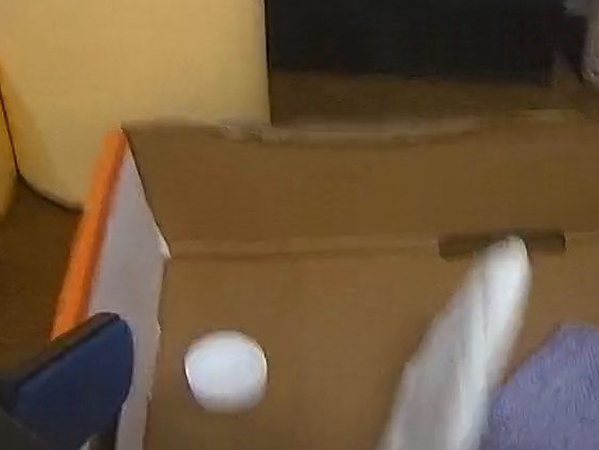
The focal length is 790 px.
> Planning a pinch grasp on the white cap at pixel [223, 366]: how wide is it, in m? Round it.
0.03 m
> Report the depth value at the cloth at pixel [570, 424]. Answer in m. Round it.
0.26 m
